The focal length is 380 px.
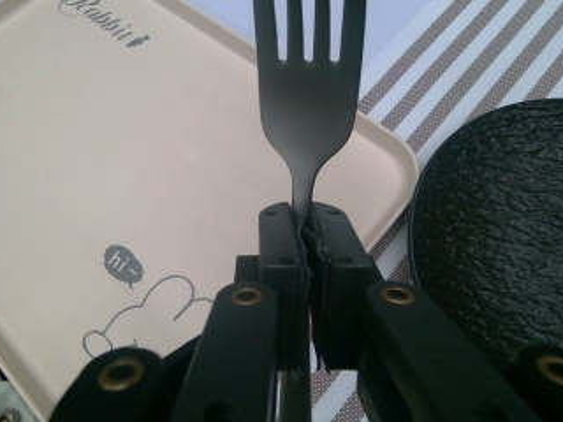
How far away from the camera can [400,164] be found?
25.9cm

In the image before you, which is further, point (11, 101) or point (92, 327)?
point (11, 101)

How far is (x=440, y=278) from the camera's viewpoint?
8.52 inches

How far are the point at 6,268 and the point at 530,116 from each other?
35.7 cm

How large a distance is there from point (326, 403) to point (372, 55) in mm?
250

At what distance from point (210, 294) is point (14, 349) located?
12.3cm

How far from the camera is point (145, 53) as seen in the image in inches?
12.18

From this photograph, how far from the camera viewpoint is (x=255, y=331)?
62 millimetres

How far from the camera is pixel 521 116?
0.251 metres

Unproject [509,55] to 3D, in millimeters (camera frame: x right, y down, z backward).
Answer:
(173, -118, -295)

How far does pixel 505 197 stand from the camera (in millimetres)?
240

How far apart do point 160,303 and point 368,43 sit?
0.821ft

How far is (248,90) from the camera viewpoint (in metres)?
0.290

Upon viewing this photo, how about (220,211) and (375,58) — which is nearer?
(220,211)

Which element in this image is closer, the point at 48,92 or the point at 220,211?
the point at 220,211

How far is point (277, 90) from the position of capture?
0.101 metres

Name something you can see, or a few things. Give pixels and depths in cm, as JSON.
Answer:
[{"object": "black fork", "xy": [308, 97], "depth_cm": 10.1}, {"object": "tray", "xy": [0, 159], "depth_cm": 27.7}]

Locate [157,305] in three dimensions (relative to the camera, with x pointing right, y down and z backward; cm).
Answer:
(-7.7, 5.8, -23.3)
